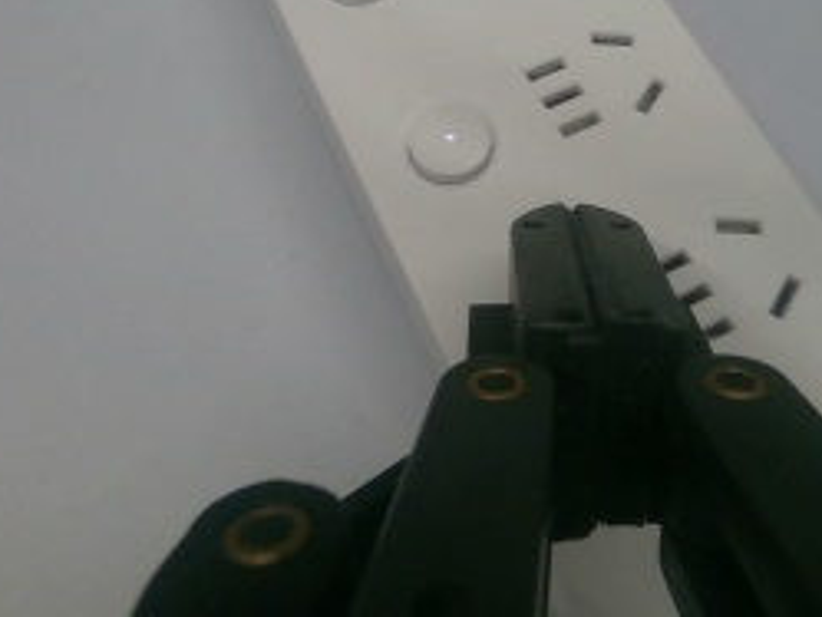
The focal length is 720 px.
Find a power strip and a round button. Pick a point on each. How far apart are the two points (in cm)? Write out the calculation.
Power strip: at (519, 87), depth ≈ 13.2 cm
Round button: at (450, 133), depth ≈ 12.6 cm
Difference in the image plane ≈ 1.5 cm
Depth difference = 13.2 - 12.6 = 0.6 cm
Straight-line distance = √(difference in the image plane² + depth difference²) = √(1.5² + 0.6²) = 1.6 cm
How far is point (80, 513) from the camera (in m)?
0.131
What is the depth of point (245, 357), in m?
0.143
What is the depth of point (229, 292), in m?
0.147
